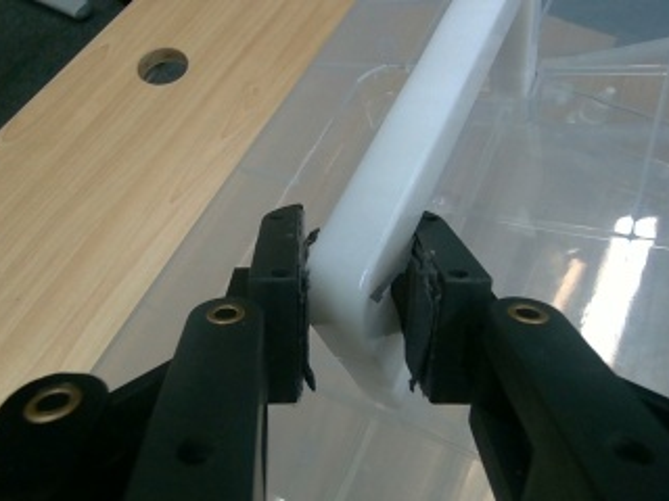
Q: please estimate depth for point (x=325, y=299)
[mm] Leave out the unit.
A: 96
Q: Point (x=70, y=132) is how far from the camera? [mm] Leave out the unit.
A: 397
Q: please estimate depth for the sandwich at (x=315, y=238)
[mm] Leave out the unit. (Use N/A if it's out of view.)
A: N/A
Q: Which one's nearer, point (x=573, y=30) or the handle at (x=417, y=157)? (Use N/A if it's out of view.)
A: handle at (x=417, y=157)
